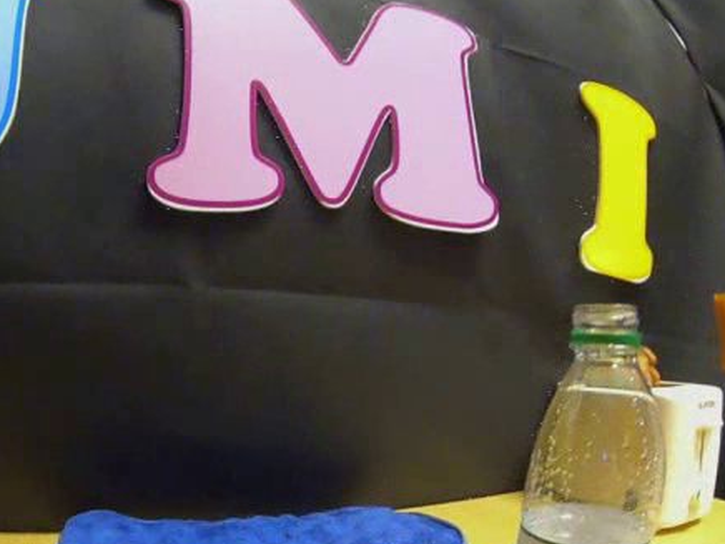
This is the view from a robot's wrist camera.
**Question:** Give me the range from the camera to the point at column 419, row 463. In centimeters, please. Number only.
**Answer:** 53.8

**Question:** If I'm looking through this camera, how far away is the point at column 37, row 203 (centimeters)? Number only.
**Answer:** 36.6

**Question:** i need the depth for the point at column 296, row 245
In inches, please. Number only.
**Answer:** 18.3

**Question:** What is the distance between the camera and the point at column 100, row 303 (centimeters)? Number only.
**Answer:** 38.8

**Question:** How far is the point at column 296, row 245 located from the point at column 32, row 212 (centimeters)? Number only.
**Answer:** 22.6

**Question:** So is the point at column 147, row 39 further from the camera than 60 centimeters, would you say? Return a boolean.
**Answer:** False

